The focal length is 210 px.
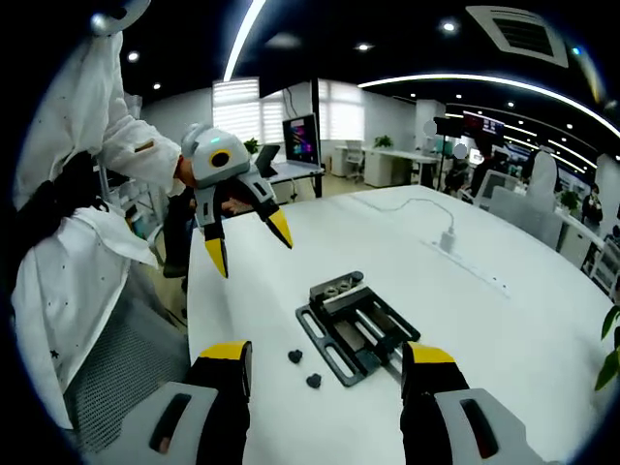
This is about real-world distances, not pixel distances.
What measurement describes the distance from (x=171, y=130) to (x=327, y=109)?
11.388ft

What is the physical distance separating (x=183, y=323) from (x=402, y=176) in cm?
429.5

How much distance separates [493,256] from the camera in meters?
0.437

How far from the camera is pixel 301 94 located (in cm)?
367.7

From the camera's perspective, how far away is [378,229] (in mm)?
577

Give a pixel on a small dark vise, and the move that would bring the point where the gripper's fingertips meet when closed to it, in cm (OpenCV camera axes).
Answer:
(351,325), offset (4.0, 4.5, 13.7)

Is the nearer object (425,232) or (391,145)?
(425,232)

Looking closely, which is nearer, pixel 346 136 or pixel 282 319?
pixel 282 319

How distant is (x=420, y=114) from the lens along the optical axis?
416.6 cm

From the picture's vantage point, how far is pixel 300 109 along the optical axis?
3840 millimetres

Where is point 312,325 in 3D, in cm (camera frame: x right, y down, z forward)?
(-0.9, 11.9, 29.2)

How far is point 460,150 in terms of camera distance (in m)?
2.790

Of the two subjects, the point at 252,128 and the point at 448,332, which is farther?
the point at 252,128

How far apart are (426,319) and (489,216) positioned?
31.54 inches

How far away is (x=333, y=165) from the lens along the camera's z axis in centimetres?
447.9

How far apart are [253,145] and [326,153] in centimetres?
224.5

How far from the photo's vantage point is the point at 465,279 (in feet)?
1.205

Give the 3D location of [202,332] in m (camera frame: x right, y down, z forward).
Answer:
(-0.183, 0.137, 0.270)
